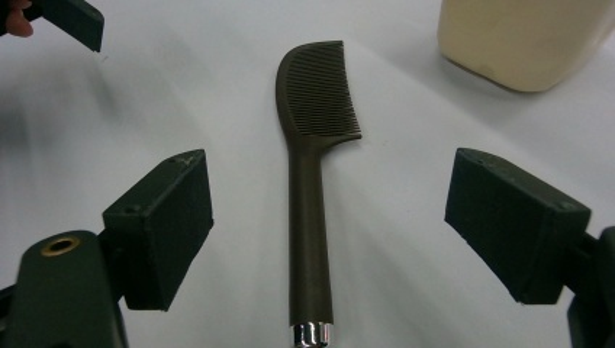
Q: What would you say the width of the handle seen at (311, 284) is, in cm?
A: 1.7
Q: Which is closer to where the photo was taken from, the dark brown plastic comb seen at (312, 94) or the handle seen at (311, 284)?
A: handle
